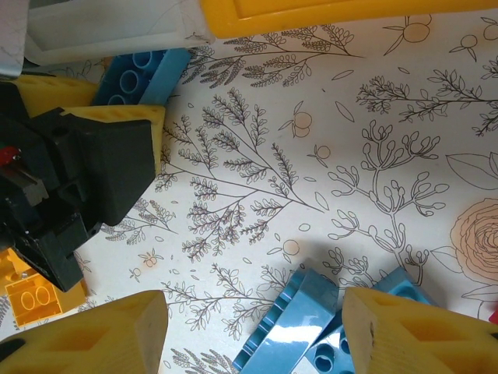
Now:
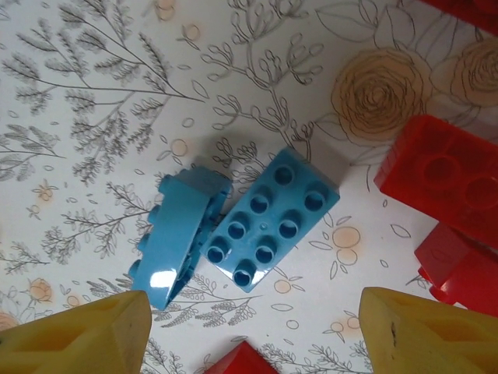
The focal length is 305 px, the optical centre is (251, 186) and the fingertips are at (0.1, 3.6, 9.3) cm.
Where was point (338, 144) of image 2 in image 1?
[451, 275]
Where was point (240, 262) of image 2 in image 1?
[342, 372]
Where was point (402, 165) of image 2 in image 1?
out of view
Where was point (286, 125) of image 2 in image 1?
[401, 248]
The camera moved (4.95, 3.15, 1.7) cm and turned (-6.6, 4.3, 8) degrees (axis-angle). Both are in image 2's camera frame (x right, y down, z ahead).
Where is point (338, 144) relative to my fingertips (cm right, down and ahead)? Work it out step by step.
Same point in image 1: (451, 275)
Lens distortion: small
Without the rotation = (451, 275) rotated by (6.6, -4.3, -8) degrees = (423, 210)
Shift in x = 423 − 338 = 85 px
Pixels from centre = 423 − 251 = 172 px
Depth = (focal length × move right − pixels from centre × move ahead) ÷ shift = (305 × 4.95 − 172 × 1.7) ÷ 85 = (1509.75 − 292.4) ÷ 85 = 1217.35 ÷ 85 = 14.3 cm
Right of the camera = (x − centre x) × depth ÷ focal length = (338 − 251) × 14.3 ÷ 305 = 4.1 cm
Down from the camera = (y − centre y) × depth ÷ focal length = (144 − 186) × 14.3 ÷ 305 = -2.0 cm
From the fingertips = (right, down, depth) − fingertips = (4.1, -2.0, 14.3) − (0.1, 3.6, 9.3) = (4.0, -5.6, 5.0) cm
Between the fingers? no
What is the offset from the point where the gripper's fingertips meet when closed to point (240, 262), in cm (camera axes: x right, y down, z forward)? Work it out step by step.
Same point in image 1: (342, 372)
Lens distortion: small
Without the rotation = (342, 372) rotated by (6.6, -4.3, -8) degrees = (334, 312)
Shift in x = 334 − 240 = 94 px
Pixels from centre = 334 − 251 = 83 px
Depth = (focal length × move right − pixels from centre × move ahead) ÷ shift = (305 × 4.95 − 83 × 1.7) ÷ 94 = (1509.75 − 141.1) ÷ 94 = 1368.65 ÷ 94 = 14.6 cm
Right of the camera = (x − centre x) × depth ÷ focal length = (240 − 251) × 14.6 ÷ 305 = -0.5 cm
Down from the camera = (y − centre y) × depth ÷ focal length = (262 − 186) × 14.6 ÷ 305 = 3.6 cm
From the fingertips = (right, down, depth) − fingertips = (-0.5, 3.6, 14.6) − (0.1, 3.6, 9.3) = (-0.6, 0.0, 5.3) cm
Between the fingers? no
